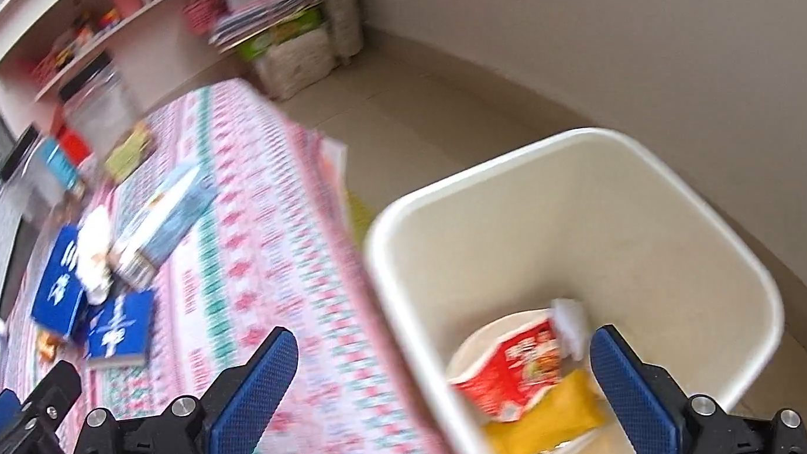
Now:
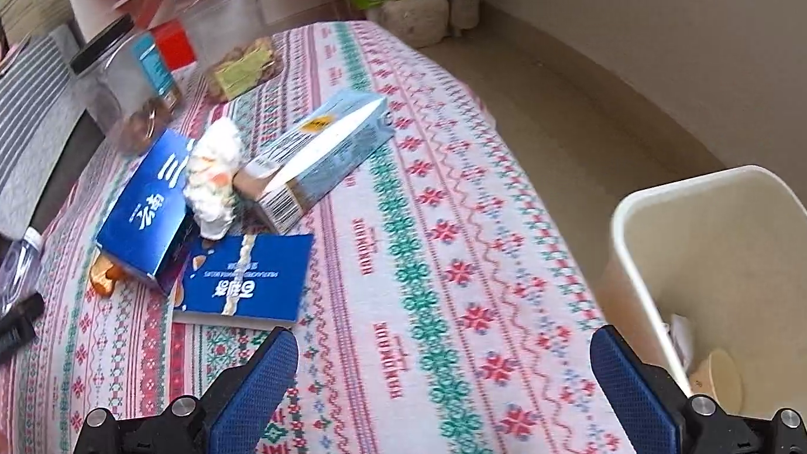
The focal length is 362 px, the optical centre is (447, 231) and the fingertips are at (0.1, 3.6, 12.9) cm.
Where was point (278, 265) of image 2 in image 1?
[137, 315]
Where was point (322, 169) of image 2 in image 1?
[157, 237]
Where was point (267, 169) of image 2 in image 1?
[123, 244]
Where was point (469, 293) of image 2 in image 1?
[250, 317]
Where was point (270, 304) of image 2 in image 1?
[133, 345]
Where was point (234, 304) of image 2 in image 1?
[113, 348]
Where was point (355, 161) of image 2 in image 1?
[186, 223]
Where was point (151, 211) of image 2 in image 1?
[61, 289]
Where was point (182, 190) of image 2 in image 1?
[76, 270]
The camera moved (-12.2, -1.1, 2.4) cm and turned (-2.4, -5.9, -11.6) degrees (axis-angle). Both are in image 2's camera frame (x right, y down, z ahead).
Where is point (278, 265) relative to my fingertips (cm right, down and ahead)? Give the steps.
Same point in image 1: (137, 315)
Lens distortion: too large to triangulate
Depth by eye ≈ 18.4 cm
Right of the camera ≈ -9.3 cm
Down from the camera ≈ 1.9 cm
From the fingertips = (right, down, depth) - fingertips = (-9.3, 1.9, 18.4) - (0.1, 3.6, 12.9) = (-9.4, -1.7, 5.5) cm
Would the fingertips close on that exact spot? no
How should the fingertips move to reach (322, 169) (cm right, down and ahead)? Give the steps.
Same point in image 1: (157, 237)
Lens distortion: too large to triangulate
Depth by eye ≈ 21.9 cm
Right of the camera ≈ -8.0 cm
Down from the camera ≈ -3.9 cm
From the fingertips = (right, down, depth) - fingertips = (-8.0, -3.9, 21.9) - (0.1, 3.6, 12.9) = (-8.1, -7.5, 9.0) cm
Would the fingertips close on that exact spot? no
